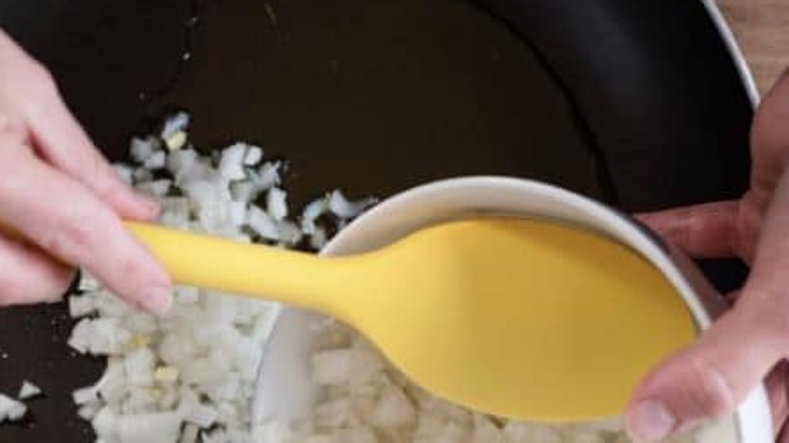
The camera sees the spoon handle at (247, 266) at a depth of 65.5 cm.
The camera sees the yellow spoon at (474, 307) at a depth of 67.5 cm.
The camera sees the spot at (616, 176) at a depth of 79.1 cm.
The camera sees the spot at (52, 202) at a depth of 63.7 cm.
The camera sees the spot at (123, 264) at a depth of 63.9 cm.
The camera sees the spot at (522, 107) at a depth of 79.9 cm.
